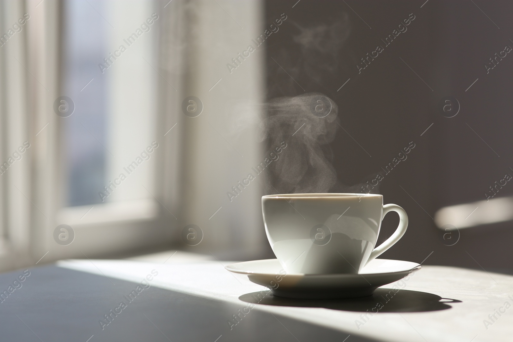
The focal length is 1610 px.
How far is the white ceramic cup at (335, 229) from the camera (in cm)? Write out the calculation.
Edge pixels: (264, 227), (407, 227)
Real size: about 9.8 cm
Size in pixels = 407 - 264 = 143 px
Depth = focal length * real size / size in pixels = 1610 * 9.8 / 143 = 110.3 cm
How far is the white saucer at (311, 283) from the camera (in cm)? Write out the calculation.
Edge pixels: (224, 267), (421, 267)
Real size: about 13.2 cm
Size in pixels = 421 - 224 = 197 px
Depth = focal length * real size / size in pixels = 1610 * 13.2 / 197 = 107.9 cm
